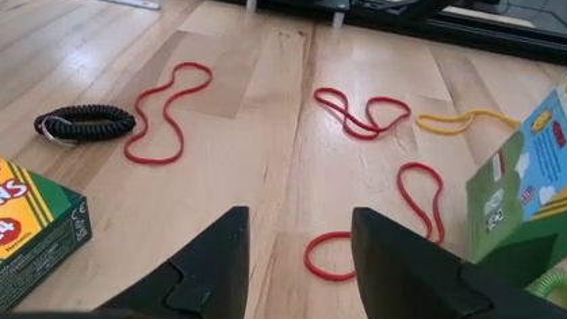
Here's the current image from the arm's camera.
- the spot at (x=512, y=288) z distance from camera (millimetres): 67
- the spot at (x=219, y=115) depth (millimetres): 327
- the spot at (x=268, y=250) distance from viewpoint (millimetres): 228
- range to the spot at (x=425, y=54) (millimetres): 500
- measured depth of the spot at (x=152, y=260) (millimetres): 210
